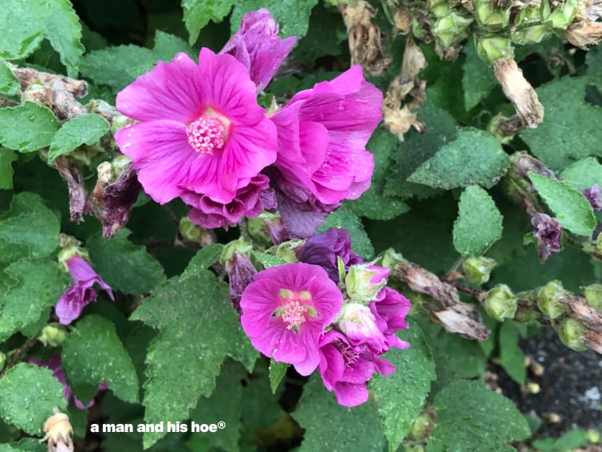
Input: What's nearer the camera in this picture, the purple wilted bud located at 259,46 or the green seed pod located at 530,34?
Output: The purple wilted bud.
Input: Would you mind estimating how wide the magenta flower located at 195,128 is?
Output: 0.059m.
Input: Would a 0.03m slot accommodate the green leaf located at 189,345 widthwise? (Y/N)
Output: N.
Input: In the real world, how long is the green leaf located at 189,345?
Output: 0.083m.
